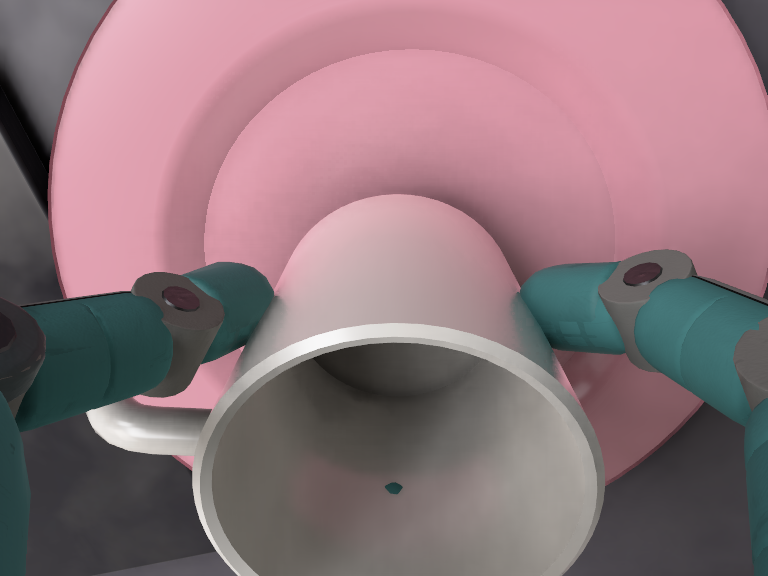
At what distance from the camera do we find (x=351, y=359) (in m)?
0.21

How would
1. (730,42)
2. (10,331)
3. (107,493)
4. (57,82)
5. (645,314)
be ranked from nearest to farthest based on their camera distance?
1. (10,331)
2. (645,314)
3. (730,42)
4. (57,82)
5. (107,493)

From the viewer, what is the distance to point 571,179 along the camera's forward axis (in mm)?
207

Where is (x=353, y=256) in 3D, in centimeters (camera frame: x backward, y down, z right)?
(-13.7, -0.8, -0.7)

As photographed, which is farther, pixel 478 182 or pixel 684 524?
pixel 684 524

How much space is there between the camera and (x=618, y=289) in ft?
0.41

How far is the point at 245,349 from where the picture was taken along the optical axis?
127 mm

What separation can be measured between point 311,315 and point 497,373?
9.8 centimetres

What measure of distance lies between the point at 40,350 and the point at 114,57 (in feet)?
0.42

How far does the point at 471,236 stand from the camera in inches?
6.46

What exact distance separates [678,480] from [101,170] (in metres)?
0.28

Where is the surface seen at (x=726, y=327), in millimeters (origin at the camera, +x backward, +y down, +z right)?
(-98, 7, 58)

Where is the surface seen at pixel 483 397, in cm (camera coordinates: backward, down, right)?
(-19.3, 3.7, 3.4)

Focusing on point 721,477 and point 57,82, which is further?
point 721,477

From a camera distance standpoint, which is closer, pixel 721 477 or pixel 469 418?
pixel 469 418

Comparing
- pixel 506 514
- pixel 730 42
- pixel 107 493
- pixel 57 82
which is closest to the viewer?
pixel 506 514

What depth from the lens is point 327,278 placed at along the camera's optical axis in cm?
12.9

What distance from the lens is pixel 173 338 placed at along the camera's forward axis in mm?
116

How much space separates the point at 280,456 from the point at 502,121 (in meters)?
0.13

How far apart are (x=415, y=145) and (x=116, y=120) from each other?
0.331 feet

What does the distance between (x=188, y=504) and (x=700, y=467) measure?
24.0cm

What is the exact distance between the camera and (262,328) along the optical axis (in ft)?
0.42

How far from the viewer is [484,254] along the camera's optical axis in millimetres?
155
